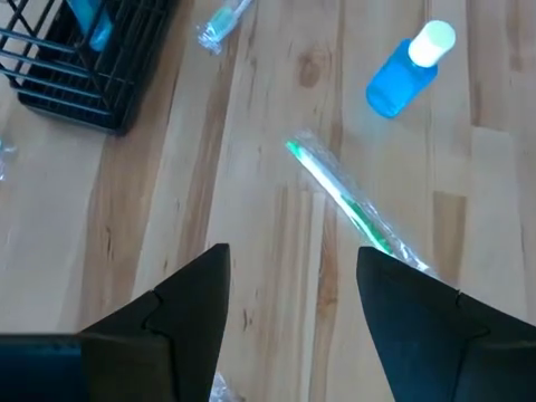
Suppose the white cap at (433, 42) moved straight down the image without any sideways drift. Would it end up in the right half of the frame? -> yes
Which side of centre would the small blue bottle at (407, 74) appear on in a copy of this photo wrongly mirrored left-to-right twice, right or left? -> right
